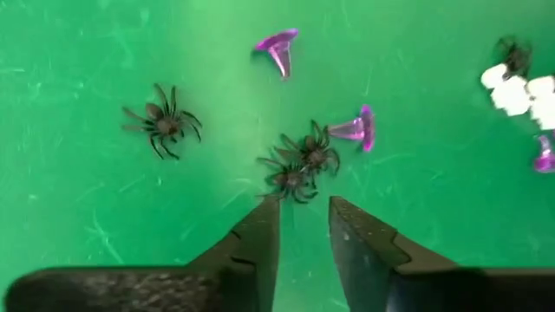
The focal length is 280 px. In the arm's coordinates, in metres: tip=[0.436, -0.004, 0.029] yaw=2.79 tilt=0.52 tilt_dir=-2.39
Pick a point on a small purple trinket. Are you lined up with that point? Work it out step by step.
Small purple trinket: at (357, 130)
Where the gripper would land: (285, 203)
Error right in the image ≈ 0.041 m
Error up in the image ≈ 0.039 m
Image right, in the arm's axes = (cos(yaw), sin(yaw)) = (cos(2.79), sin(2.79)) = (-0.939, 0.344)
Image up, in the arm's axes = (-sin(yaw), cos(yaw)) = (-0.344, -0.939)
Move = error right · image right + error up · image up = 0.041 · (-0.939, 0.344) + 0.039 · (-0.344, -0.939) = (-0.052, -0.023) m
New position = tip + move = (0.436, -0.004) + (-0.052, -0.023) = (0.384, -0.027) m
Length of the move = √((-0.052)² + (-0.023)²) = 0.057 m
Lined up (within 0.02 m)? 0.057 ≥ 0.02, so no
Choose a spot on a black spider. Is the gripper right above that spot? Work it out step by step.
Black spider: at (290, 178)
Where the gripper would land: (285, 203)
Error right in the image ≈ 0.003 m
Error up in the image ≈ 0.013 m
Image right, in the arm's axes = (cos(yaw), sin(yaw)) = (cos(2.79), sin(2.79)) = (-0.939, 0.344)
Image up, in the arm's axes = (-sin(yaw), cos(yaw)) = (-0.344, -0.939)
Move = error right · image right + error up · image up = 0.003 · (-0.939, 0.344) + 0.013 · (-0.344, -0.939) = (-0.007, -0.011) m
New position = tip + move = (0.436, -0.004) + (-0.007, -0.011) = (0.429, -0.015) m
Length of the move = √((-0.007)² + (-0.011)²) = 0.013 m
Lined up (within 0.02 m)? 0.013 < 0.02, so yes
